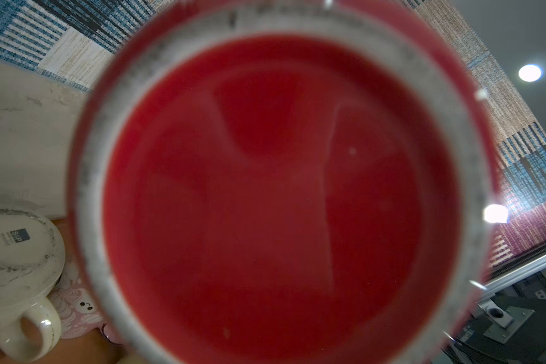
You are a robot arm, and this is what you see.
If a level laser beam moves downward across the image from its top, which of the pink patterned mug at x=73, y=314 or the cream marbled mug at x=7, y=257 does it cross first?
the cream marbled mug
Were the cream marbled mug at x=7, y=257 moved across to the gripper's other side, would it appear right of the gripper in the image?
yes
